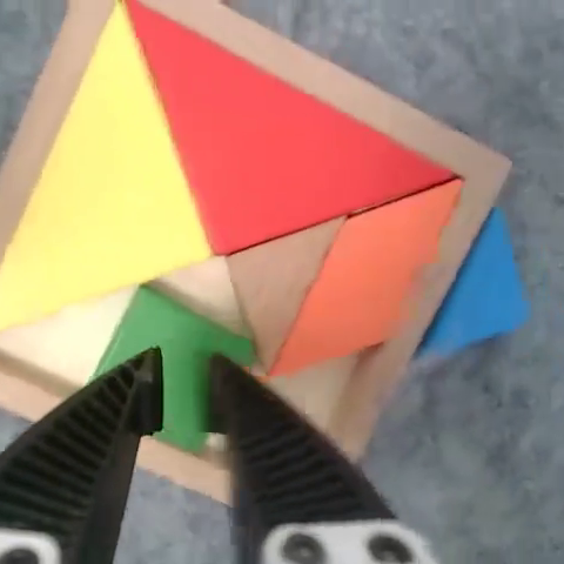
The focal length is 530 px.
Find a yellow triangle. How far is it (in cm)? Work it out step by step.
Position in the image: (111, 222)
Edge pixels: (43, 170), (206, 242)
Size in the image = √((206 − 43)² + (242 − 170)²) = 178 px
Real size ≈ 4.5 cm
Distance from the camera = focal length × real size / size in the image = 530 × 4.5 / 178 = 13.4 cm
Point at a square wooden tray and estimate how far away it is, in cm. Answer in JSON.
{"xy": [342, 404], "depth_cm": 15.3}
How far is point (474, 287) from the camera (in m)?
0.15
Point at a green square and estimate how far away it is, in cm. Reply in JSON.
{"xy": [154, 322], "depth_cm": 14.0}
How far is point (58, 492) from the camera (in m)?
0.08
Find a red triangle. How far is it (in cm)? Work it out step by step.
Position in the image: (277, 163)
Edge pixels: (209, 238), (291, 87)
Size in the image = √((291 − 209)² + (238 − 87)²) = 172 px
Real size ≈ 4.4 cm
Distance from the camera = focal length × real size / size in the image = 530 × 4.4 / 172 = 13.6 cm
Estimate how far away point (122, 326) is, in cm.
14.1
